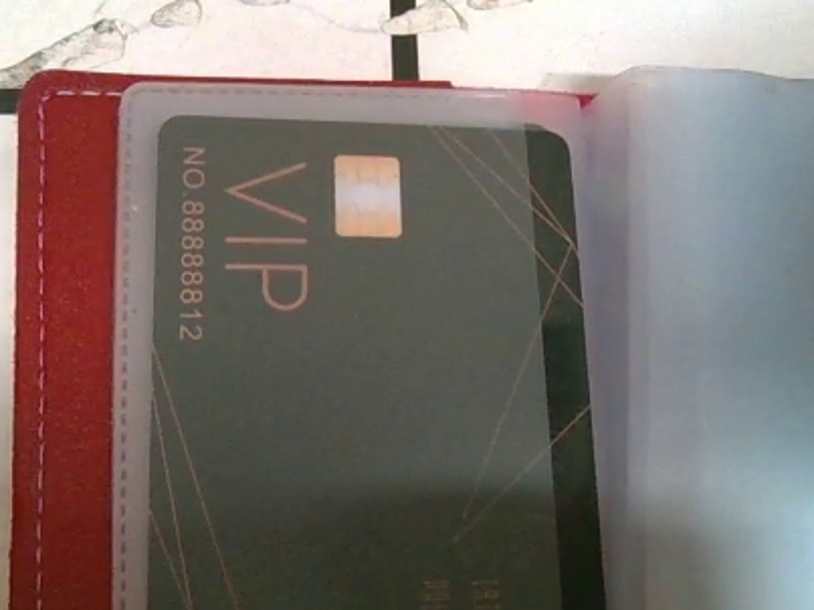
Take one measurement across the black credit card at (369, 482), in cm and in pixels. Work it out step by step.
Real size ≈ 5.3 cm
Opposite edges: (150, 482), (592, 482)
Size in pixels = 592 - 150 = 442 px
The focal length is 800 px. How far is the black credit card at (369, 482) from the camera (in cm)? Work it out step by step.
Depth = focal length · real size / size in pixels = 800 · 5.3 / 442 = 9.6 cm
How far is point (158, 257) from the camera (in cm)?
9.8
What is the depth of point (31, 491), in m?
0.093
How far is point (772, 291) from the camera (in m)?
0.104
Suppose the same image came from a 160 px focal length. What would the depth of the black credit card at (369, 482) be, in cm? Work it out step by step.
Depth = focal length · real size / size in pixels = 160 · 5.3 / 442 = 1.9 cm
